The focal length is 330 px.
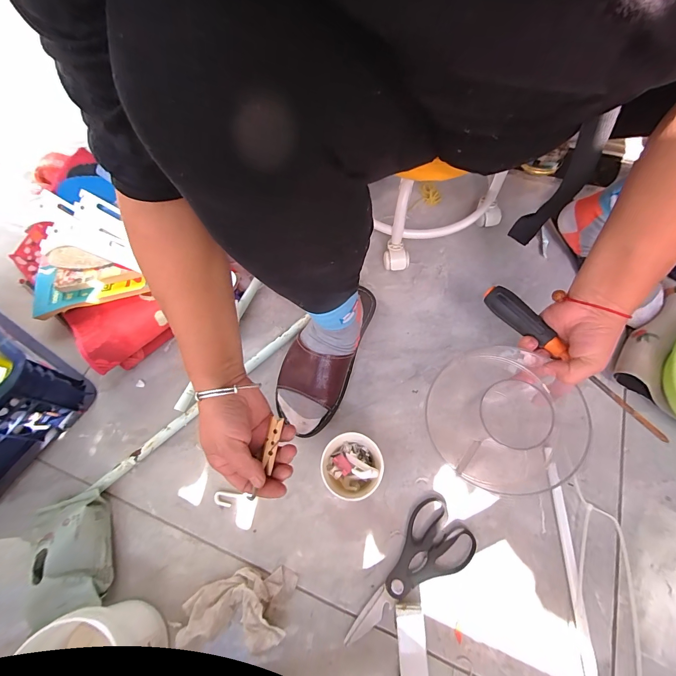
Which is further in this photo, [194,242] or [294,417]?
[294,417]

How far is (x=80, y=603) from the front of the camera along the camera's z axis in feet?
1.266

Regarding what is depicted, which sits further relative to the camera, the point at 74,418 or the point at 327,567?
the point at 74,418

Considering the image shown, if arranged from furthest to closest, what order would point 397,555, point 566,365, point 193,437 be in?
point 193,437 > point 397,555 > point 566,365

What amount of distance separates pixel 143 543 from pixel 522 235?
65.1 cm

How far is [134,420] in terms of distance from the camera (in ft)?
1.663

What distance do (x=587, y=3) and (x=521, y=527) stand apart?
496 millimetres

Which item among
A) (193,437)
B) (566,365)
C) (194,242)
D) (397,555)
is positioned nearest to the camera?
(194,242)

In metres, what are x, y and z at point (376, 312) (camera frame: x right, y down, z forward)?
(0.066, -0.042, 0.553)

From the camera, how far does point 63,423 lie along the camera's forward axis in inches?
19.69

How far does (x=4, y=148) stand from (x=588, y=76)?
4.218ft

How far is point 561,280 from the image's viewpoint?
0.573 m

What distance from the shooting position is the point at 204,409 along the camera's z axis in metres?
0.319

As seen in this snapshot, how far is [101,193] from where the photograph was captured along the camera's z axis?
571mm

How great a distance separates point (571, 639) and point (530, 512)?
0.127 meters

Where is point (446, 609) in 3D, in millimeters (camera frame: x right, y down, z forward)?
(130, 324, 392)

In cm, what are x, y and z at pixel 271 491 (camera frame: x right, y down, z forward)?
(-6.7, 15.5, 33.0)

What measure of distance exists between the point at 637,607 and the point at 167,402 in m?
0.664

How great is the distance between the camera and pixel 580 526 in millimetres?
415

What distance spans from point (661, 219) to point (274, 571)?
549 millimetres

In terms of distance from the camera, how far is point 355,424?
1.587ft

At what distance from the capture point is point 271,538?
1.411 feet

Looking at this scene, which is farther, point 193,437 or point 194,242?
point 193,437
